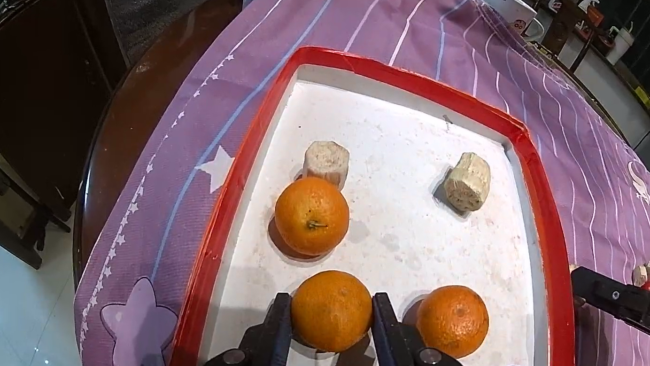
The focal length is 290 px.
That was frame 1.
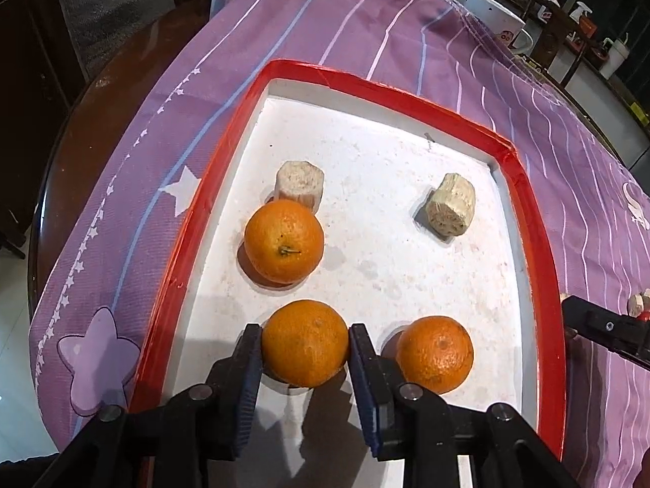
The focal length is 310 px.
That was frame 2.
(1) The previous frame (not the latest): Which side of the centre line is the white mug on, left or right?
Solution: right
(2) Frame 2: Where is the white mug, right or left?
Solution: right
